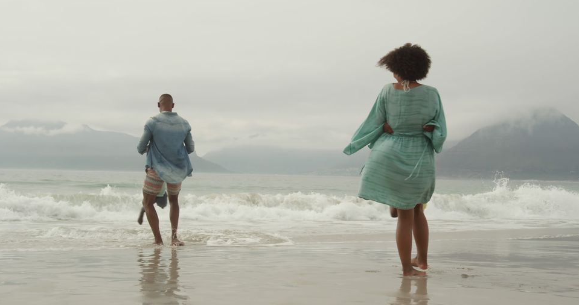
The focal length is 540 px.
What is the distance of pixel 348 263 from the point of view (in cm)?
481

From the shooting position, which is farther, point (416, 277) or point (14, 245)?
point (14, 245)

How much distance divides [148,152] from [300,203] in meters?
10.5

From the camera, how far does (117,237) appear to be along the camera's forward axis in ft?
24.1

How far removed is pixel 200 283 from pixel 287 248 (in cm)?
254

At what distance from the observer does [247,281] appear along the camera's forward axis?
12.4ft

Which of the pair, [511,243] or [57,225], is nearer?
[511,243]

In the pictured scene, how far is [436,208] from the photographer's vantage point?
58.3ft

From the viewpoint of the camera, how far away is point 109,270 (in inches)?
166

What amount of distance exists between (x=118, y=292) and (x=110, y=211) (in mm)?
10899

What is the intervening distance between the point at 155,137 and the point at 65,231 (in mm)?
2476

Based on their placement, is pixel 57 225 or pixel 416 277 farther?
pixel 57 225

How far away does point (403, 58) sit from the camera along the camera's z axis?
416cm

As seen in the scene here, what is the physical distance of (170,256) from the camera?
17.2ft

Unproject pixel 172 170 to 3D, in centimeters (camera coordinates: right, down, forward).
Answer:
(-142, 22, 649)

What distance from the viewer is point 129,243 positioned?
652 cm

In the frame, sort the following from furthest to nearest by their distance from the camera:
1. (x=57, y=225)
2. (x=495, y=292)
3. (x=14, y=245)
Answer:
(x=57, y=225), (x=14, y=245), (x=495, y=292)

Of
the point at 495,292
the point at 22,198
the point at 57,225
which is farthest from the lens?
the point at 22,198

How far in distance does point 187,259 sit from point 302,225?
558cm

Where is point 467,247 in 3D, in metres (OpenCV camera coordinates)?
(2.20, 1.18, 6.67)

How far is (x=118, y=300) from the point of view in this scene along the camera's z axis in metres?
3.07

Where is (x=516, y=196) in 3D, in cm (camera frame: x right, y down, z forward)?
(821, 161, 1944)

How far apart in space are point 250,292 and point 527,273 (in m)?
2.41
